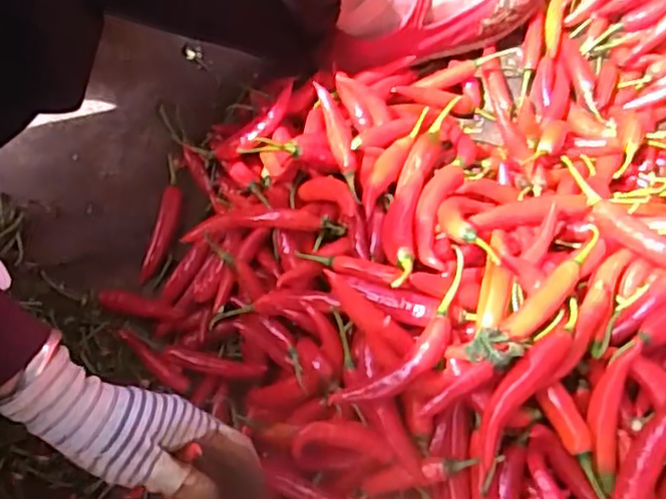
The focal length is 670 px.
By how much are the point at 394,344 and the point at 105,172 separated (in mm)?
362

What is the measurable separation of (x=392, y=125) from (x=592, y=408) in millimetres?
270

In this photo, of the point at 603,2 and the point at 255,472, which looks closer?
the point at 255,472

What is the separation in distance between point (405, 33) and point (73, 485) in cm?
49.7

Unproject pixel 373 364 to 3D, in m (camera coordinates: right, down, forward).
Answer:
(0.027, 0.079, 0.461)

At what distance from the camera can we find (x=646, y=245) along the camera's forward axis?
0.48 metres

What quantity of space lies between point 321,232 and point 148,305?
0.17 metres

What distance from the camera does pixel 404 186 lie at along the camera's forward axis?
53.4 centimetres

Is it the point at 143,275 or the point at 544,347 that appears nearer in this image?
the point at 544,347

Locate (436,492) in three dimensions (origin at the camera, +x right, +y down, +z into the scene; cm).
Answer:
(7.1, 16.6, 46.2)

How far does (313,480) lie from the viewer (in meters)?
0.52

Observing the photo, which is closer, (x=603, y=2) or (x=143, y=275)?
(x=143, y=275)

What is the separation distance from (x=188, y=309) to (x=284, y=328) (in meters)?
0.10

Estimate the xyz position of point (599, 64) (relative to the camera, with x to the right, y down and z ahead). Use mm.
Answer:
(272, -189, 719)

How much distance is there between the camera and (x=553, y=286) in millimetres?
455

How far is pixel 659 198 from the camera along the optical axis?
22.67 inches

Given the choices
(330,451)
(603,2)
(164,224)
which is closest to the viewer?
(330,451)

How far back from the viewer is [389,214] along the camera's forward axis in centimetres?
52.1

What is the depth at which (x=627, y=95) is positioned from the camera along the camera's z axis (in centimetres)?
69.1

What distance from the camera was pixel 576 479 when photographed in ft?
1.43

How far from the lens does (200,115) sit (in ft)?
2.18

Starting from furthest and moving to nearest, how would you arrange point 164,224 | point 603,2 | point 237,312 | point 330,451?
point 603,2 > point 164,224 > point 237,312 > point 330,451

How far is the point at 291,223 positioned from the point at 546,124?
0.28m
